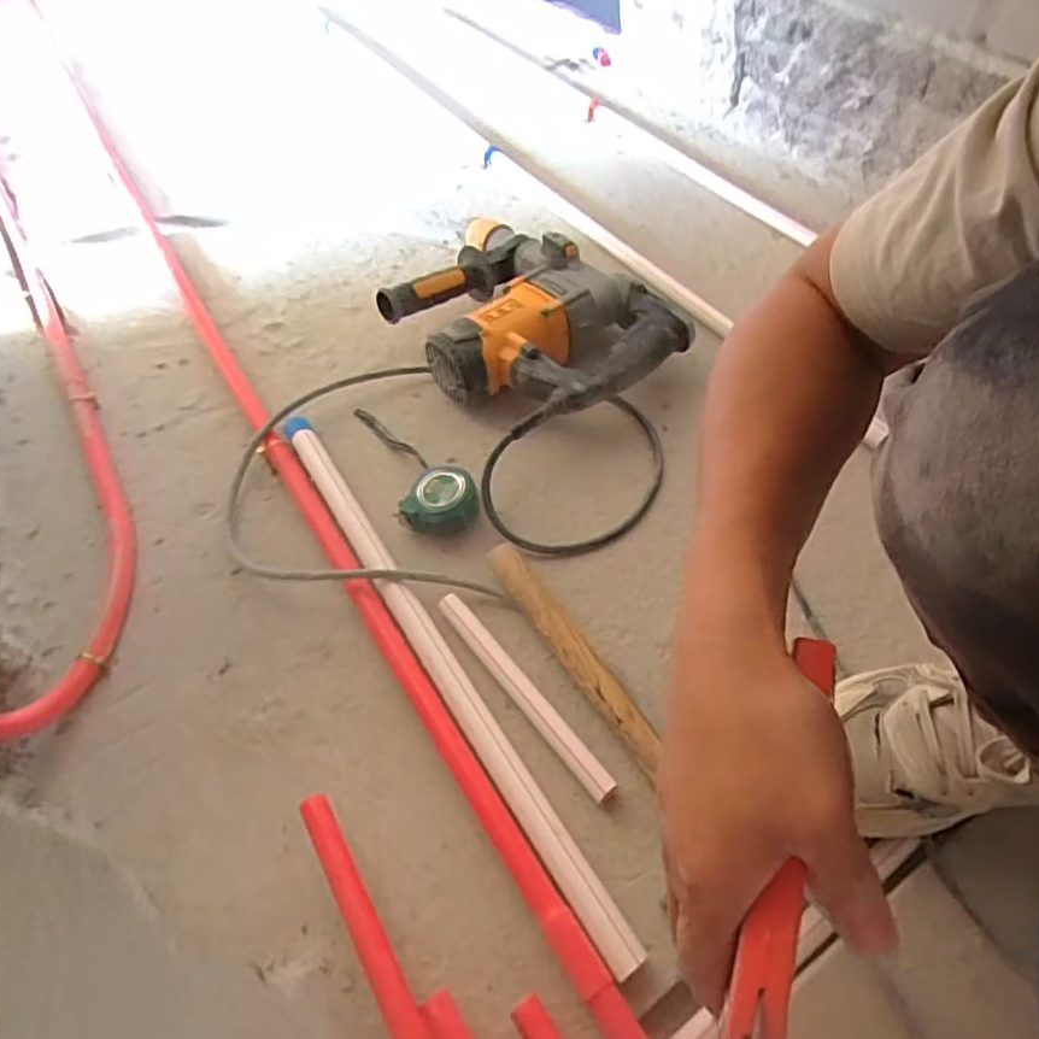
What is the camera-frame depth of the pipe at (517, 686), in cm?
56.8
